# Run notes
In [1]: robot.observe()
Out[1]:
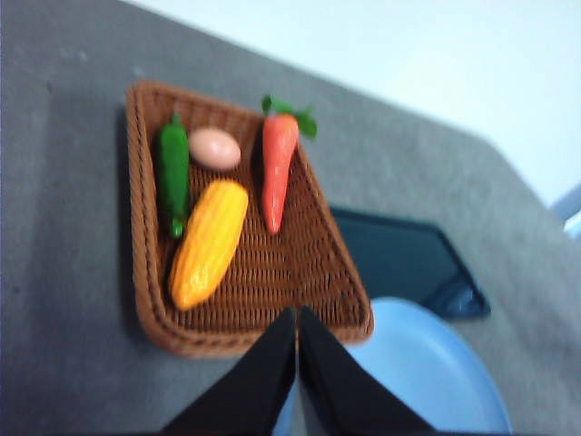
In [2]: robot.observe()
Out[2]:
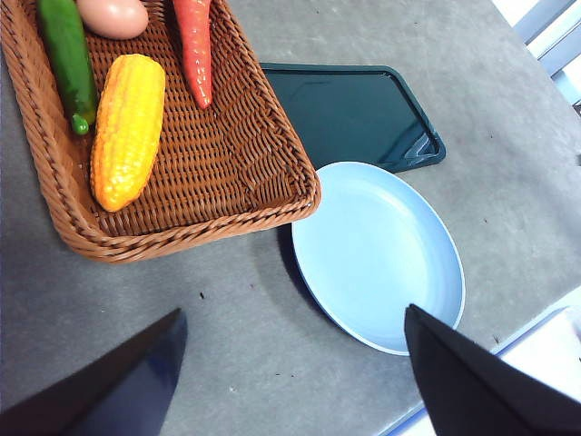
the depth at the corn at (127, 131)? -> about 29.6 cm
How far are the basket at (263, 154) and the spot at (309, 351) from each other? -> about 17.5 cm
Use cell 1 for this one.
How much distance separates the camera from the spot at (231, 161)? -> about 44.6 cm
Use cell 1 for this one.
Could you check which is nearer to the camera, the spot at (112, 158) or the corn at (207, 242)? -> the corn at (207, 242)
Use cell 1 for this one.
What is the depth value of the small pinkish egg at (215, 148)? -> about 43.3 cm
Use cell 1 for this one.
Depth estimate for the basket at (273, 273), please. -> about 40.7 cm
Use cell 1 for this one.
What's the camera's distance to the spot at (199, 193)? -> about 42.5 cm
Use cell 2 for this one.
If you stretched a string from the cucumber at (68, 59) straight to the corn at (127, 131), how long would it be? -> about 9.0 cm
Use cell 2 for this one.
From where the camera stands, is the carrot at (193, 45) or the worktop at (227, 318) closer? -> the worktop
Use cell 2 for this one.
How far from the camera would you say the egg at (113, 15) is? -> about 35.9 cm
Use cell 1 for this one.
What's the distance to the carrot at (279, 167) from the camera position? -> about 44.9 cm
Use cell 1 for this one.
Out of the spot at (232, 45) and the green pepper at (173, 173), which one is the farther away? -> the spot at (232, 45)
